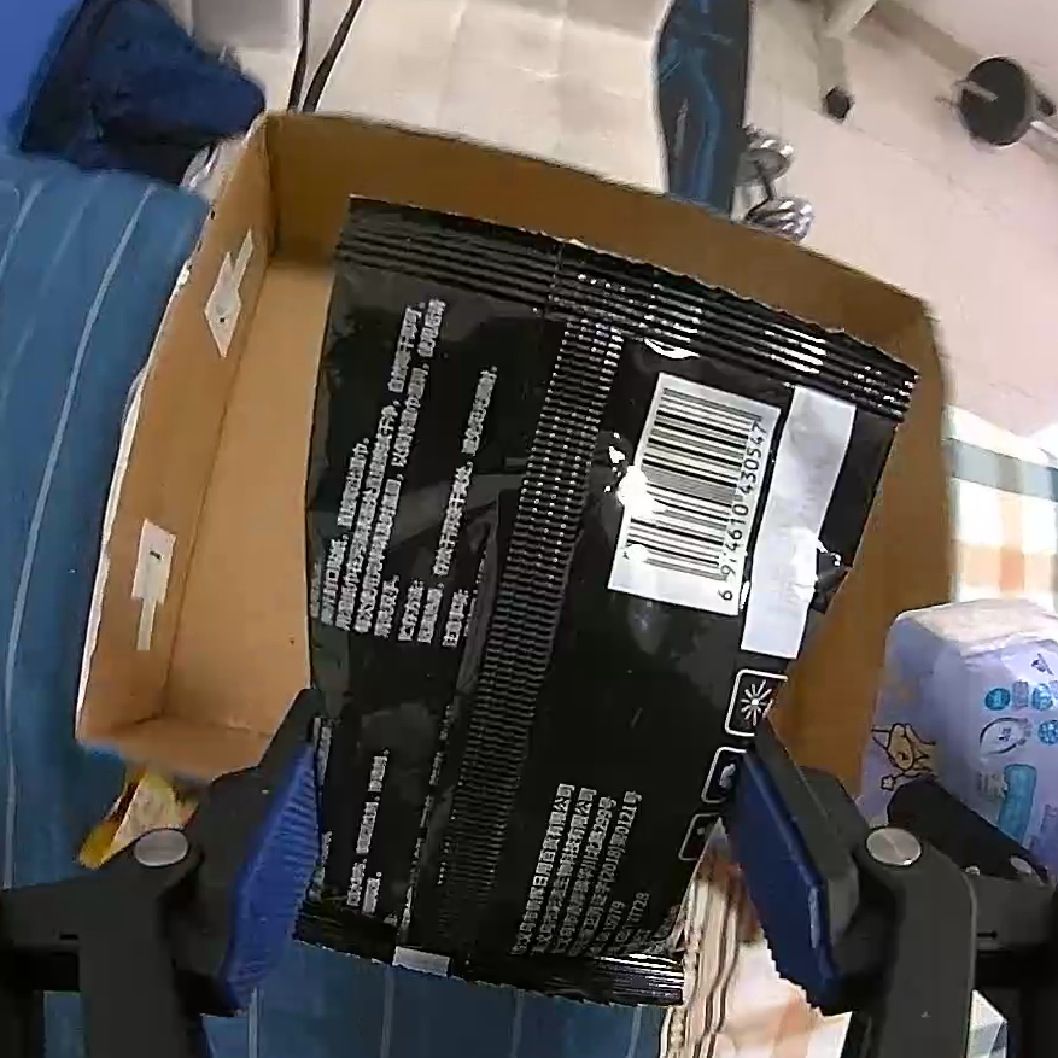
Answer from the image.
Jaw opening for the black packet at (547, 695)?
Roughly 67 mm
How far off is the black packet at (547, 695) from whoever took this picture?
Roughly 98 mm
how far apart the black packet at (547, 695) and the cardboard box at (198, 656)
Roughly 262 mm
